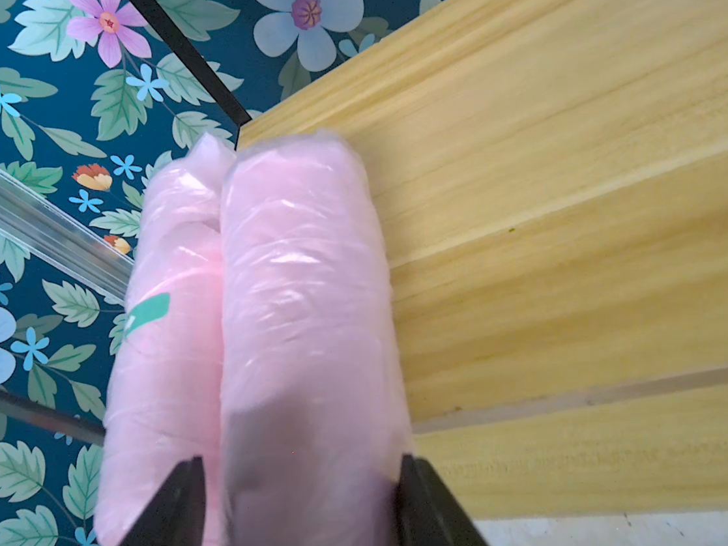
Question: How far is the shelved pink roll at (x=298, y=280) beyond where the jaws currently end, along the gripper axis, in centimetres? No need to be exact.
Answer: About 3 centimetres.

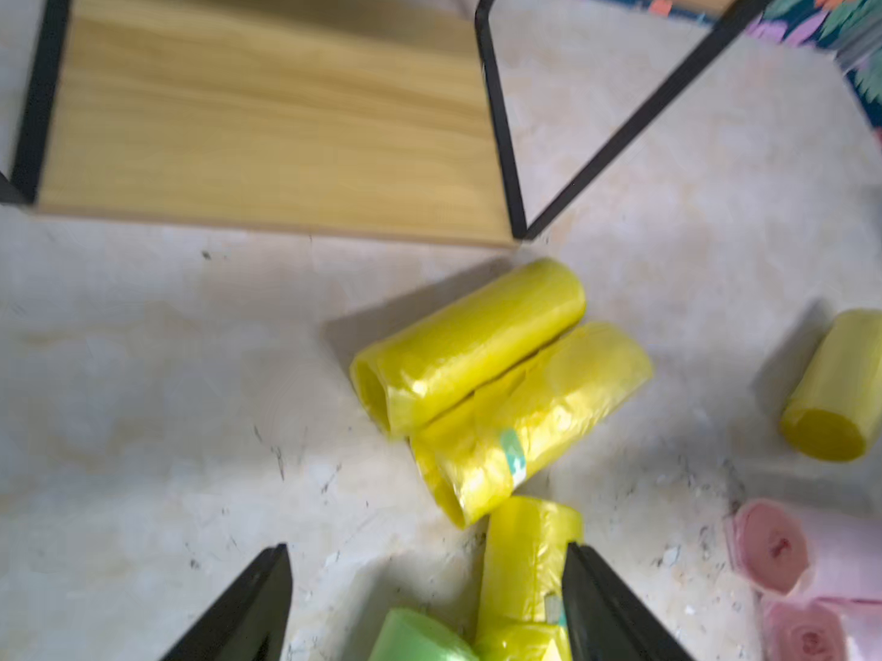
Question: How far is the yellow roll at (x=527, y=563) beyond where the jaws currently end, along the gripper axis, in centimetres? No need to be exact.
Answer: About 6 centimetres.

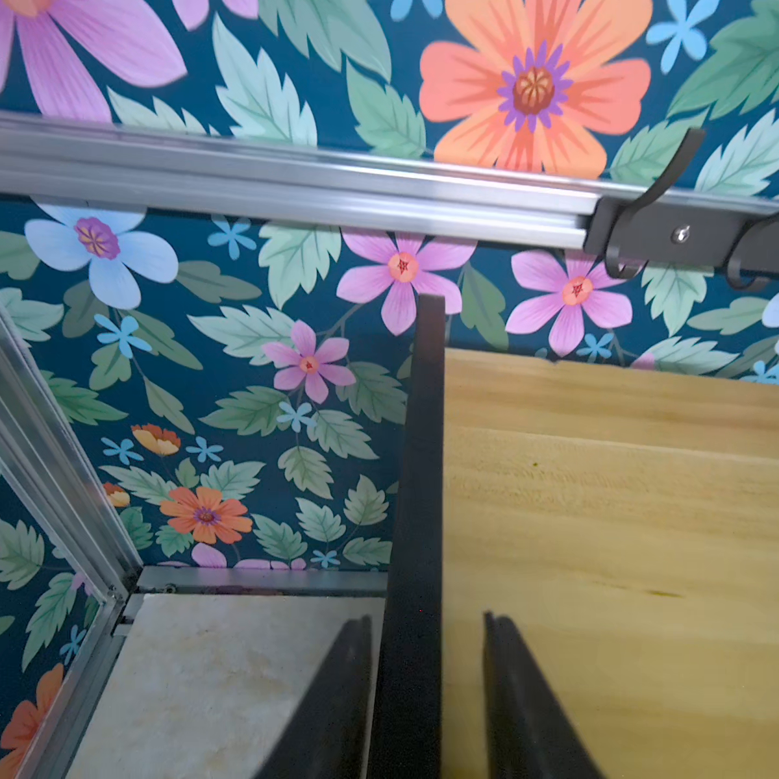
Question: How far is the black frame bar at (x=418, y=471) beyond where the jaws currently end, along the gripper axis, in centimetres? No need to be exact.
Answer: About 4 centimetres.

